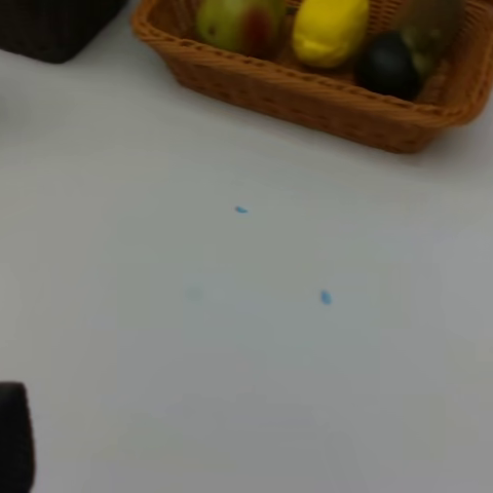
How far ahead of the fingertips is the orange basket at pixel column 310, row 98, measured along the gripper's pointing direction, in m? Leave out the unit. 0.406
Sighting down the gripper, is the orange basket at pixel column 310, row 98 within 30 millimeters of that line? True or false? False.
